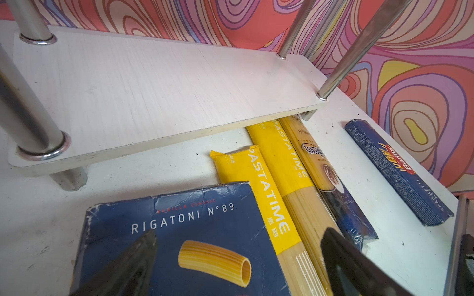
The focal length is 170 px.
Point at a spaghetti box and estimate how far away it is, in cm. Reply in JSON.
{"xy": [425, 204], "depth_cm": 35.6}
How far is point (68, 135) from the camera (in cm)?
15.1
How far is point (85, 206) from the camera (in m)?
0.18
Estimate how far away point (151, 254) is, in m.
0.09
